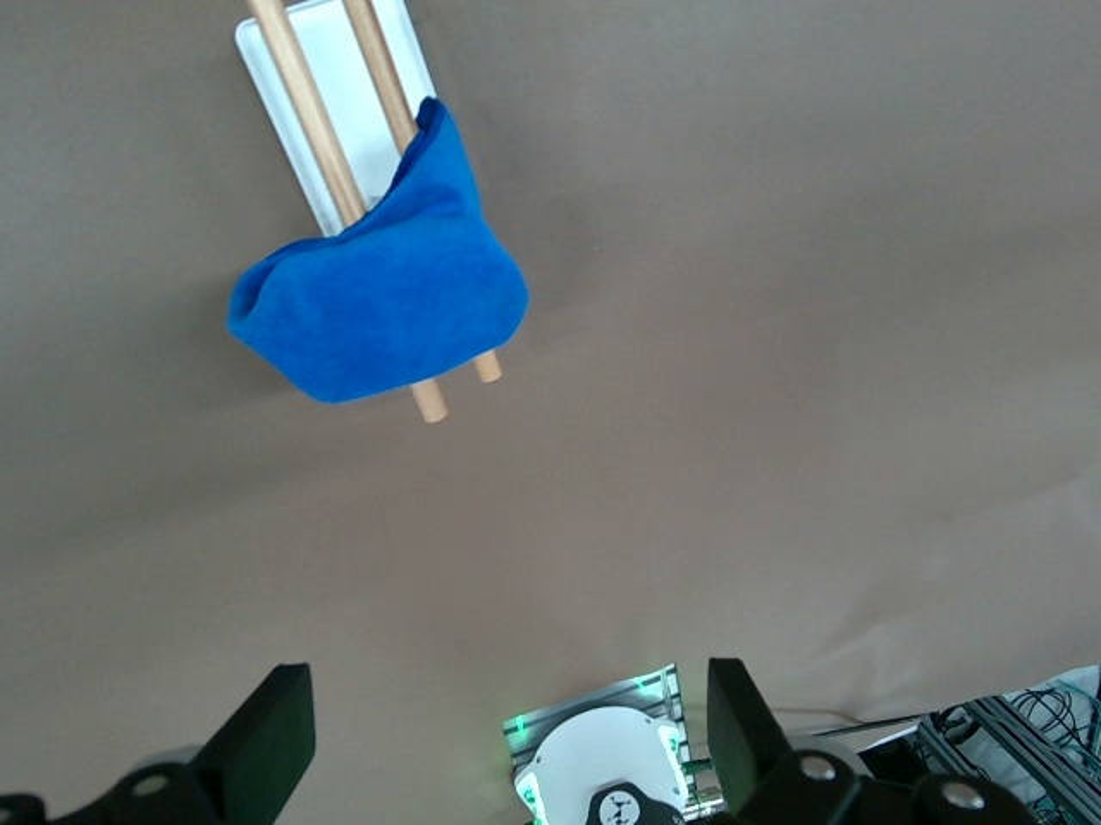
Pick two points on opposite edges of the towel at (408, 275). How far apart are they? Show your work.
Physical size ~ 14.0 cm
Edge pixels: (295, 385), (480, 206)
Apparent size = sqrt((480 - 295)**2 + (385 - 206)**2) = 257 px
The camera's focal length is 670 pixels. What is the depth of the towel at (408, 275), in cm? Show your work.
Depth = focal length * physical size / apparent size = 670 * 14.0 / 257 = 36.5 cm
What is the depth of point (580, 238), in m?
0.513
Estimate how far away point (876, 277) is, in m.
0.586
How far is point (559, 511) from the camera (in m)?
0.605
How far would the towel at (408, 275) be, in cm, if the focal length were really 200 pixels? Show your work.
Depth = focal length * physical size / apparent size = 200 * 14.0 / 257 = 10.9 cm
